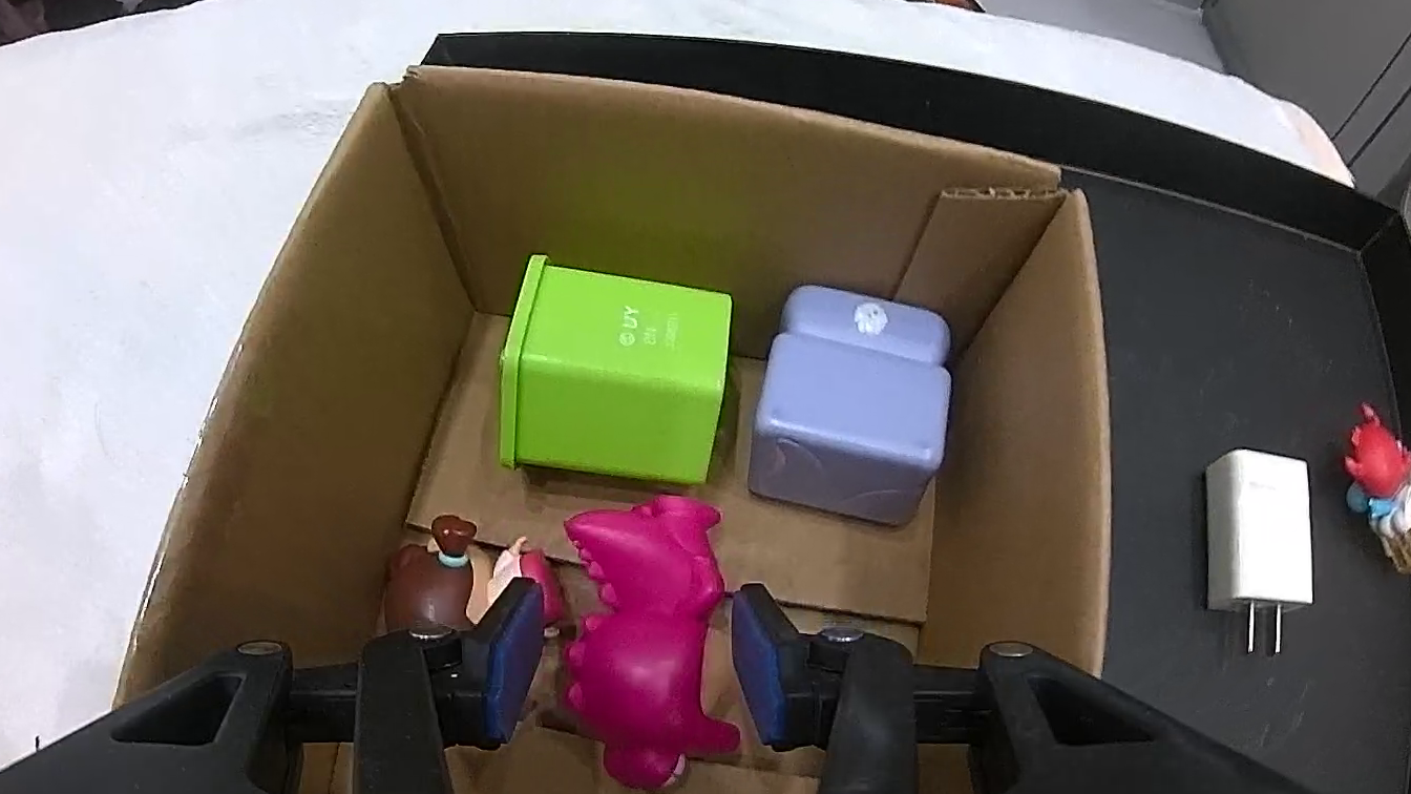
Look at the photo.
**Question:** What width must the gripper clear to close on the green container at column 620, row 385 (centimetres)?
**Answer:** The green container at column 620, row 385: about 5 centimetres.

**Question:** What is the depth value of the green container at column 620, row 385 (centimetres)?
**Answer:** Close to 18 centimetres.

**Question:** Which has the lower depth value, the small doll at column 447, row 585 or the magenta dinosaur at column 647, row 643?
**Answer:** The magenta dinosaur is in front.

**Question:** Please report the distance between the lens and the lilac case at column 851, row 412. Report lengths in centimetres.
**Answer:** 18 centimetres, roughly.

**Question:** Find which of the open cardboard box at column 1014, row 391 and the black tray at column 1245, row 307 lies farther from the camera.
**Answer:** The black tray is further away.

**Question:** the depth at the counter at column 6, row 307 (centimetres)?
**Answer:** Looks like 27 centimetres.

